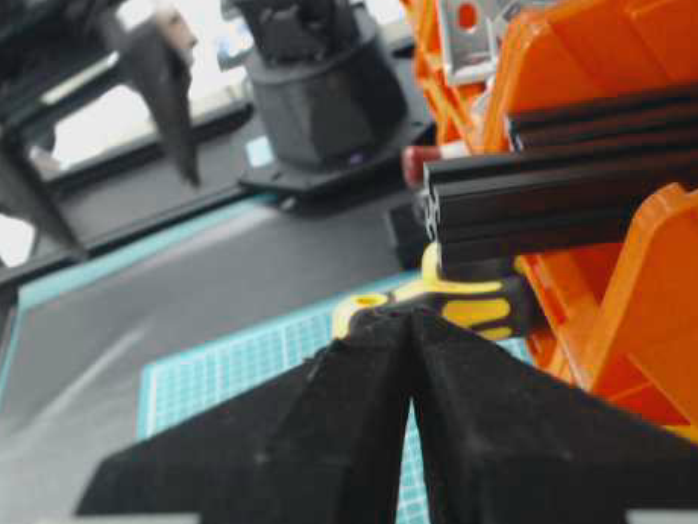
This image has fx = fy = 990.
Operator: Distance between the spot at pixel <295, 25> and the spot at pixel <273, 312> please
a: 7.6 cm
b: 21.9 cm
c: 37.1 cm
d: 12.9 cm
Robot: b: 21.9 cm
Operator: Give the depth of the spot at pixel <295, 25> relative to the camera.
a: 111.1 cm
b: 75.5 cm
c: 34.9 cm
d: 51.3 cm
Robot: b: 75.5 cm
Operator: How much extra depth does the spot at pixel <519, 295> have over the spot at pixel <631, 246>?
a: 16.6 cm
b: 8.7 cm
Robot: a: 16.6 cm
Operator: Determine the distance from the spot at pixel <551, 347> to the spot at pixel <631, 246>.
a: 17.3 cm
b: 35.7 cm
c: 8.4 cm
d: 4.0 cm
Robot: a: 17.3 cm
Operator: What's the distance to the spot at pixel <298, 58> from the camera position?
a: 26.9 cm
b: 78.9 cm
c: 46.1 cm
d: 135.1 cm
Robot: b: 78.9 cm
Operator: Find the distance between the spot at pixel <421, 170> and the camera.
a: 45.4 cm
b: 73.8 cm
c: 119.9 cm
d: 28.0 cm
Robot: a: 45.4 cm
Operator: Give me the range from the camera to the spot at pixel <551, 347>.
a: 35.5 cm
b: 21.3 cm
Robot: a: 35.5 cm
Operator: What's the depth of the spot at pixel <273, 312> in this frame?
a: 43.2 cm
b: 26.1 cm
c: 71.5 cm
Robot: c: 71.5 cm
